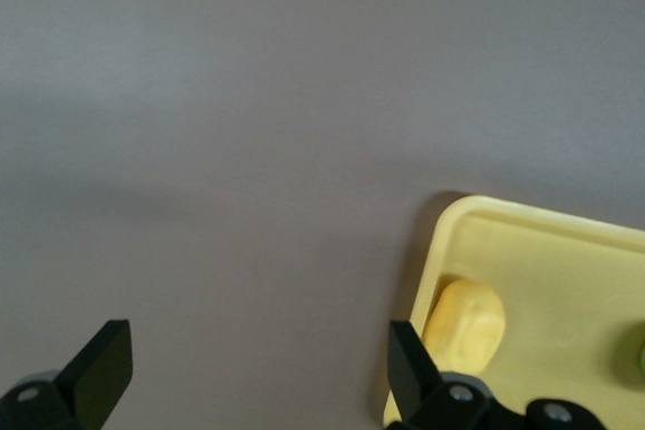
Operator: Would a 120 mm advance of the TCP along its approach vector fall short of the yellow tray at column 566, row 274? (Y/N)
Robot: Y
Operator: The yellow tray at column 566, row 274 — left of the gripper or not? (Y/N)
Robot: N
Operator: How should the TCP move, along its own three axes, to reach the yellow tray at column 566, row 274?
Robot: 286 mm to the right, 50 mm down, 261 mm forward
